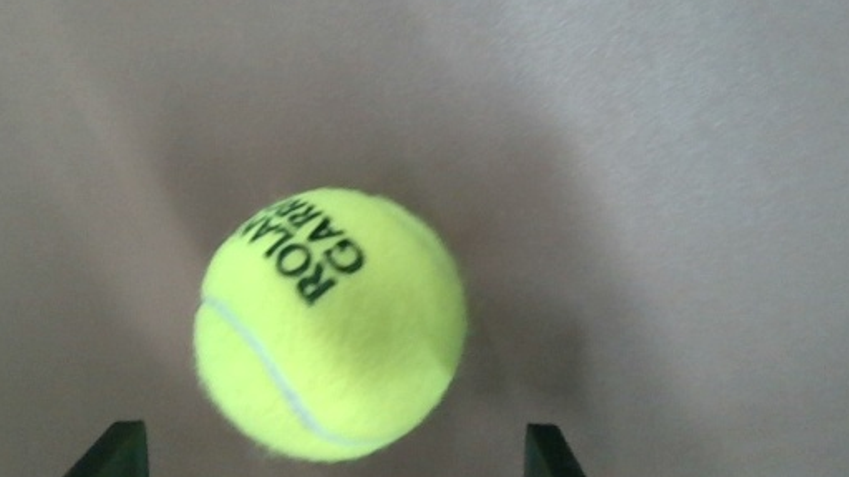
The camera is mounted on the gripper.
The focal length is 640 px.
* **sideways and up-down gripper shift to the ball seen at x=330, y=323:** left by 0.001 metres, then up by 0.038 metres
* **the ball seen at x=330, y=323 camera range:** 0.135 metres
